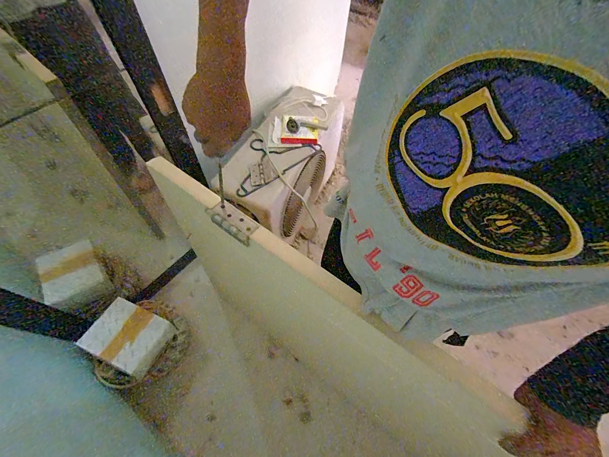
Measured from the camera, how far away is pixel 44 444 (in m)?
0.795

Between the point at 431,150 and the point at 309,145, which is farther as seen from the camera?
the point at 309,145

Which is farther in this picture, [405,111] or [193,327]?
[193,327]

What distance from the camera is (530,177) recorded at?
0.541ft

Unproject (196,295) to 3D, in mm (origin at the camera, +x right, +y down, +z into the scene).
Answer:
(-472, 292, 1201)

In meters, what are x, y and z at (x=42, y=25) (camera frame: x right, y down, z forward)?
(-0.775, -0.600, 0.817)

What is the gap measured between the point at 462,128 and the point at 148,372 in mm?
1233

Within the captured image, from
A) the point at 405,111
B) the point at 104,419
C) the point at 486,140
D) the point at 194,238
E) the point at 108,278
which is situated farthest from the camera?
the point at 194,238

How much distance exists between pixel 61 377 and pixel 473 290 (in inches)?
47.10

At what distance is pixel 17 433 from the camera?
777 millimetres

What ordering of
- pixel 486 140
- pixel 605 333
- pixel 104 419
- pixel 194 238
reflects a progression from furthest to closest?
pixel 194 238 > pixel 104 419 > pixel 605 333 > pixel 486 140

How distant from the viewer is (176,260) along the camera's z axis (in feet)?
4.226

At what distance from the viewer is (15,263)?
1.025 metres

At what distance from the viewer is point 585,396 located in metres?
0.368

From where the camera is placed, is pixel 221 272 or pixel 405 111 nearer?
pixel 405 111

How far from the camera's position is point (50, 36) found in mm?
819

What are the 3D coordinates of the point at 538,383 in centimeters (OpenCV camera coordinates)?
(34.5, 22.9, 40.7)

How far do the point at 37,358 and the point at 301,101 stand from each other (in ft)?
4.108

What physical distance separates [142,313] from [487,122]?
1.169 m

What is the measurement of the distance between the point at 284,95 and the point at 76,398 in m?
1.291

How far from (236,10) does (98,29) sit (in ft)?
2.860

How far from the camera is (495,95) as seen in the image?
6.43 inches

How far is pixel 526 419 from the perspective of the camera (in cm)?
40.0
